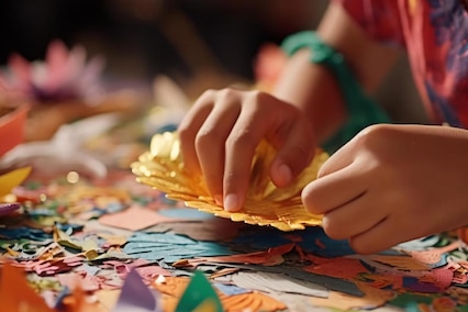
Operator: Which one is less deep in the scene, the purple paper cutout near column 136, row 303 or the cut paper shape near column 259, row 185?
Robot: purple paper cutout
